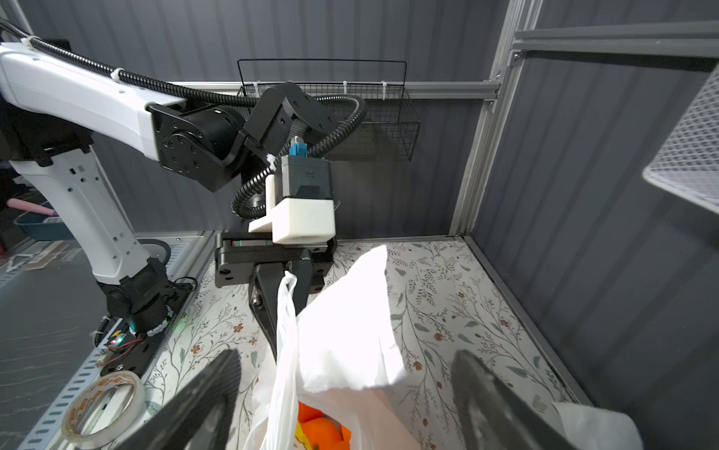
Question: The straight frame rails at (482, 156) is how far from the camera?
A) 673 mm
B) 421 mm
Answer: A

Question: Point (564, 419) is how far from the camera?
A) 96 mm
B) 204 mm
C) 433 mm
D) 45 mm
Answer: B

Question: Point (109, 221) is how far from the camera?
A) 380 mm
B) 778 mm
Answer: A

